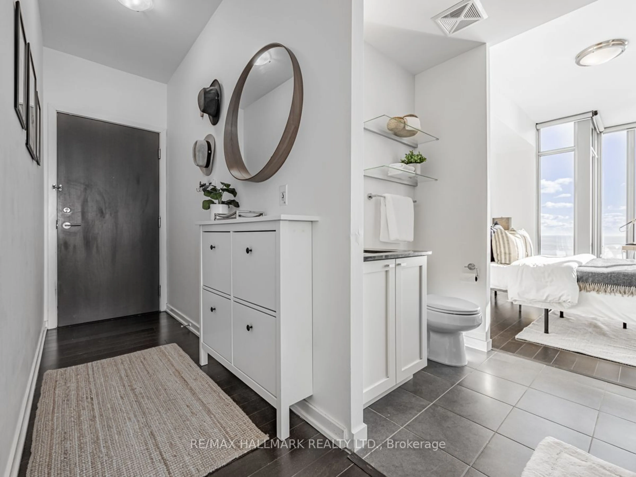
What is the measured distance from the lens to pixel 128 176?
3266 mm

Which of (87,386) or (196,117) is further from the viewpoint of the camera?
(196,117)

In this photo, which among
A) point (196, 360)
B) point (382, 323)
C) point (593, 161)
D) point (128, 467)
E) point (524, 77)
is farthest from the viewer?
point (593, 161)

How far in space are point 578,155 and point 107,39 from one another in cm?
637

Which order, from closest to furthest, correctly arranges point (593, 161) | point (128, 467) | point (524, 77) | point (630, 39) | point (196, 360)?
1. point (128, 467)
2. point (196, 360)
3. point (630, 39)
4. point (524, 77)
5. point (593, 161)

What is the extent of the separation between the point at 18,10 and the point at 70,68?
2188 mm

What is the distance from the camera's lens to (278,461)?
116cm

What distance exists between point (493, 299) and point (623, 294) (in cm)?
161

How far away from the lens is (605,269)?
2.50 m

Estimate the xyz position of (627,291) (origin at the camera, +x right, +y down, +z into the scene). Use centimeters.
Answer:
(244, 42, 233)

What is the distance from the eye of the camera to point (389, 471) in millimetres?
1122

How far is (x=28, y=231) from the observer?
1713 mm

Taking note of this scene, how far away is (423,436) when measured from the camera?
51.8 inches

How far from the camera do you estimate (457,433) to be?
52.4 inches

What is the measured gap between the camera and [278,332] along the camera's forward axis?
1.30m

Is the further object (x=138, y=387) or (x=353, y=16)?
(x=138, y=387)

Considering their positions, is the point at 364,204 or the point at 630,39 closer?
the point at 364,204

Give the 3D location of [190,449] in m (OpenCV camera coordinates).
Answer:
(-0.53, 0.87, 1.22)

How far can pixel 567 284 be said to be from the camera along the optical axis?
2.58 metres

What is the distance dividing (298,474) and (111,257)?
3.07 meters

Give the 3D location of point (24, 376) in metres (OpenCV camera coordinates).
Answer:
(-1.46, 0.69, 1.47)

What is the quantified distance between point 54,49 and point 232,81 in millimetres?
2197

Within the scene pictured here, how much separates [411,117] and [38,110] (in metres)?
2.81
